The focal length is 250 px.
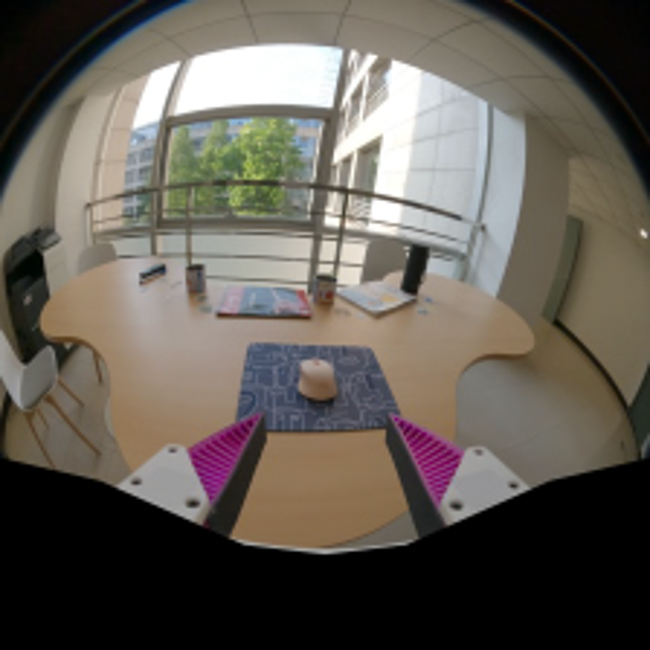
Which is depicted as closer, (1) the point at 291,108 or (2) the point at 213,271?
(1) the point at 291,108

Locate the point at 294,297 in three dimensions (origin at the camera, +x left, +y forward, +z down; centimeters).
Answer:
(10.2, 83.0, -8.8)

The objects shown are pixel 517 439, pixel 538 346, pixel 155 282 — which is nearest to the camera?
pixel 155 282

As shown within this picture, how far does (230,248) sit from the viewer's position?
2.028m

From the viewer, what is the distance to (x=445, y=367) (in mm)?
605

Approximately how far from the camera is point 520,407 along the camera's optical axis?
5.159ft

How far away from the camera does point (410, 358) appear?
0.621m

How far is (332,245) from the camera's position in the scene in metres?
2.108

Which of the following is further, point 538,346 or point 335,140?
point 538,346

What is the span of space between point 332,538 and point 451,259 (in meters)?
2.612

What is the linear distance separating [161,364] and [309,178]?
191.5 cm

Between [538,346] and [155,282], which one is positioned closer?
[155,282]

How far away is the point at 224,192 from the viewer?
1788mm

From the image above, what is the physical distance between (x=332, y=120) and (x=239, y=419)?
2.178 meters

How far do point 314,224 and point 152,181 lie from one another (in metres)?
1.607

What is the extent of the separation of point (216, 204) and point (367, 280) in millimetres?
1402

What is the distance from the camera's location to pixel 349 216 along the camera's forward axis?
1997 millimetres

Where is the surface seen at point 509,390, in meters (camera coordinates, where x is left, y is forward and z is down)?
(-1.641, 1.765, 0.591)

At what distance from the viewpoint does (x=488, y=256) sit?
1.997 meters

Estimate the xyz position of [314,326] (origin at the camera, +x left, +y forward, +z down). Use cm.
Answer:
(2.9, 69.8, 0.6)

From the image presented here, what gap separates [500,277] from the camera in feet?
6.074

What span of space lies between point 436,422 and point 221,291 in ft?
2.477

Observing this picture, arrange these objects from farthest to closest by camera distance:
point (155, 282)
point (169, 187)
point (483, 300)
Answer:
point (169, 187)
point (483, 300)
point (155, 282)
